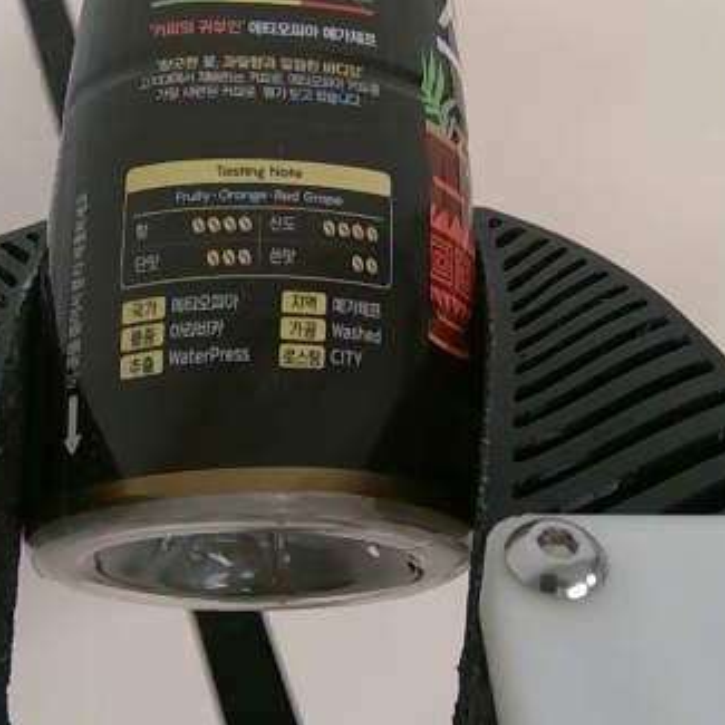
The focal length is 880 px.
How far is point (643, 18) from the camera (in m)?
0.353
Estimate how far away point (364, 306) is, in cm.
9.6
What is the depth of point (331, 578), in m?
0.110
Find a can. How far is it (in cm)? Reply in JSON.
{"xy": [253, 438], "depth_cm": 8.9}
